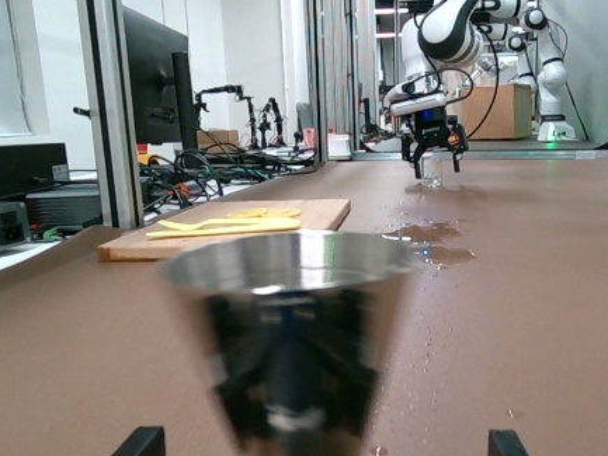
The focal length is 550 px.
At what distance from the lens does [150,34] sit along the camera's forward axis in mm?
1398

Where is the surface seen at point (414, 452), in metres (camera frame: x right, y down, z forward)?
(0.048, 0.097, 0.230)

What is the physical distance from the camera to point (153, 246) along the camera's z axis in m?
0.608

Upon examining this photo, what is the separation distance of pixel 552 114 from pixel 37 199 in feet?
8.824

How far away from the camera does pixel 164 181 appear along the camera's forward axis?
120.7 centimetres

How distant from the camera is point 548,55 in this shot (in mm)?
2815

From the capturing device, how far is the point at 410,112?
3.661 ft

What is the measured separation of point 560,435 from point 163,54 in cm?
142.4

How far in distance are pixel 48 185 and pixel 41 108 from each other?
8.380 feet

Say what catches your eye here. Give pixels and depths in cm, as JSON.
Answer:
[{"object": "small metal cone-shaped cup", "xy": [287, 354], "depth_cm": 12.8}]

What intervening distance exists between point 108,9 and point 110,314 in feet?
1.442

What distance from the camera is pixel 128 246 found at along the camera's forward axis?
613mm

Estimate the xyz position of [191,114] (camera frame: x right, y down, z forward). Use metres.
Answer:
(-0.288, -0.295, 1.455)

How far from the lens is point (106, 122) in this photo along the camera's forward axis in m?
0.726

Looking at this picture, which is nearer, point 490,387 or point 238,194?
point 490,387

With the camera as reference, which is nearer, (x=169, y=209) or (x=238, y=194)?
(x=169, y=209)

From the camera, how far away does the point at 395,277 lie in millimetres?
151

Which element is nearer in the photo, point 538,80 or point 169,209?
point 169,209
